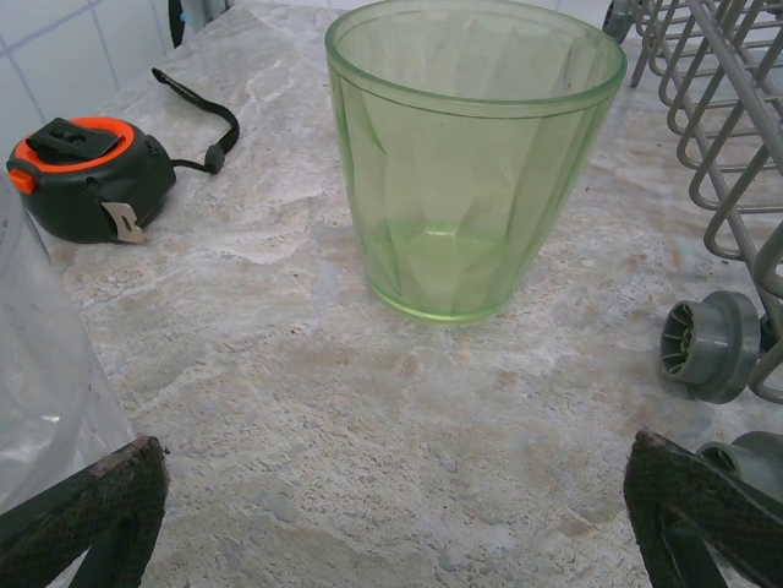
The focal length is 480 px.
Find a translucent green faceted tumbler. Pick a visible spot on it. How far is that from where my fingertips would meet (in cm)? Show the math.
Where the fingertips would meet: pixel (396, 461), depth ≈ 9.6 cm
Translucent green faceted tumbler: pixel (471, 159), depth ≈ 12.0 cm
Forward = object depth - fingertip depth = 12.0 - 9.6 = 2.4 cm
Right of the fingertips ≈ 1.9 cm
Down from the fingertips ≈ -6.7 cm
Straight-line distance = sqrt(forward^2 + right^2 + down^2) = sqrt(2.4^2 + 1.9^2 + (-6.7)^2) = 7.4 cm
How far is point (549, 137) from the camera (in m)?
0.116
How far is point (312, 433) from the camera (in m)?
0.149
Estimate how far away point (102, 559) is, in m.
0.081
